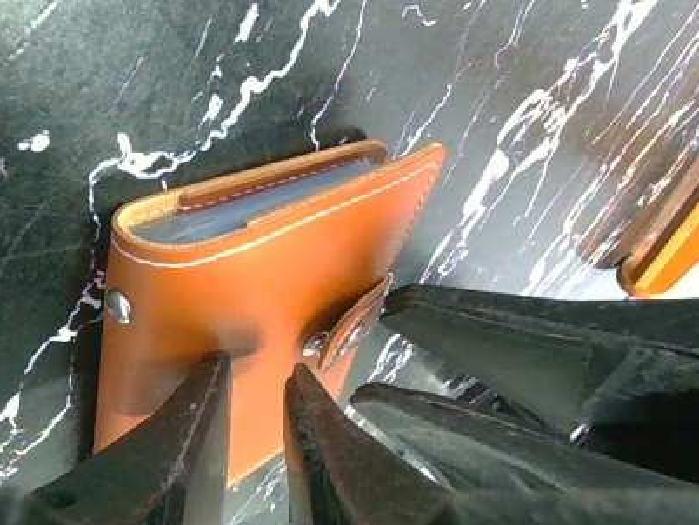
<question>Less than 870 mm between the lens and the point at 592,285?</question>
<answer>yes</answer>
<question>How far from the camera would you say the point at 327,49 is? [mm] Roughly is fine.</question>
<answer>127 mm, roughly.</answer>
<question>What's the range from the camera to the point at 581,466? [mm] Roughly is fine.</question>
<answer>Depth: 143 mm.</answer>
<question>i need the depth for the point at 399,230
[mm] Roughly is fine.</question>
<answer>Approximately 161 mm.</answer>
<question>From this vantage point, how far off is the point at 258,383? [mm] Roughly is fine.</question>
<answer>It's about 161 mm away.</answer>
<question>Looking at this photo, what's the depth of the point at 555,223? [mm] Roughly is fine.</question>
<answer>344 mm or so.</answer>
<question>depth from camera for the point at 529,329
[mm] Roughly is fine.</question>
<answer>Estimated at 162 mm.</answer>
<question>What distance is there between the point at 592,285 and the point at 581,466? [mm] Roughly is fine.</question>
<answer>That's roughly 457 mm.</answer>
